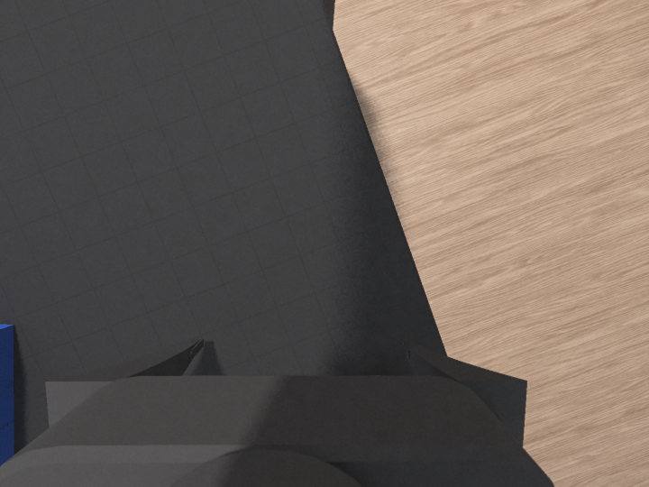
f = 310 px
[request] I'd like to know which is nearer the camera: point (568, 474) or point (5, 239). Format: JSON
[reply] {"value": "point (5, 239)"}
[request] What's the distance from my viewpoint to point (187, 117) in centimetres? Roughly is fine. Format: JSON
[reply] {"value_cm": 16}
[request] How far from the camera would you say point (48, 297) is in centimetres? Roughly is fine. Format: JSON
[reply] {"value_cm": 17}
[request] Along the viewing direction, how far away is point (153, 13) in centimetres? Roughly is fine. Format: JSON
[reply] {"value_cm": 16}
